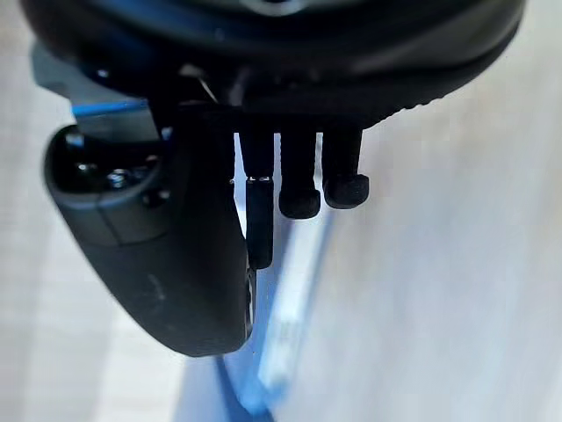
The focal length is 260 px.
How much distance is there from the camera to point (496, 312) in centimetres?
10.2

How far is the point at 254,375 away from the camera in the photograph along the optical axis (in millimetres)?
197

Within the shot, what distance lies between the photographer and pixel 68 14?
0.040m

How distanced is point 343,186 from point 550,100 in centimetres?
7.9

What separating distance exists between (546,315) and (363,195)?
0.076 metres

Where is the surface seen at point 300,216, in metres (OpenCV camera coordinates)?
(0.007, 0.001, 0.122)

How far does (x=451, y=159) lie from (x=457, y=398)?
3.94 inches

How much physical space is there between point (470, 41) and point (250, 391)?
0.750 ft

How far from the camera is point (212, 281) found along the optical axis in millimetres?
63

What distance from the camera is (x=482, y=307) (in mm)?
105

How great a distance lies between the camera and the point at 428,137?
0.123 m

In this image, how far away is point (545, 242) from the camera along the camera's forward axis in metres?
0.093

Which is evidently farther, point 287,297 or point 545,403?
point 287,297

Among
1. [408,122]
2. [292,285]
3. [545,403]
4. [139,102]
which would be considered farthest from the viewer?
[292,285]

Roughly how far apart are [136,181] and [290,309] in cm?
15.3

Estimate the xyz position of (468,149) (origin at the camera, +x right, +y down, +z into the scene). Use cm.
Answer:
(7.7, -2.7, 11.2)

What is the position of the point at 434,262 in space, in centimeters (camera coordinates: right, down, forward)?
(6.7, 2.2, 12.0)

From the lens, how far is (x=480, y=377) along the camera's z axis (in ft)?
0.342

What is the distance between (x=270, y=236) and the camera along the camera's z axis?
0.446ft

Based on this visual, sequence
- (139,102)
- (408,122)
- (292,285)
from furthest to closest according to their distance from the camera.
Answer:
1. (292,285)
2. (408,122)
3. (139,102)

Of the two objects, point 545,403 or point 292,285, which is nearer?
point 545,403

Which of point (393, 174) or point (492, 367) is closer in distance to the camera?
point (492, 367)
